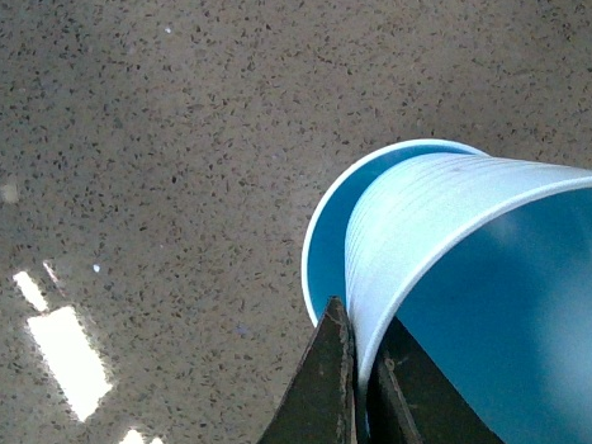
<question>Which of the surface at (x=221, y=421) and the surface at (x=483, y=327) is at the front, depth-wise?</question>
<answer>The surface at (x=483, y=327).</answer>
<question>Tell me how far into the scene the surface at (x=496, y=51) sits, measured from the camera. Use centimetres.</question>
<answer>Approximately 22.2 cm.</answer>
<question>the surface at (x=132, y=185) further than 49 cm from cam</question>
<answer>Nope.</answer>
<question>Please give distance of the surface at (x=132, y=185) from the surface at (x=555, y=154). Use centimetres.</question>
<answer>Approximately 19.2 cm.</answer>
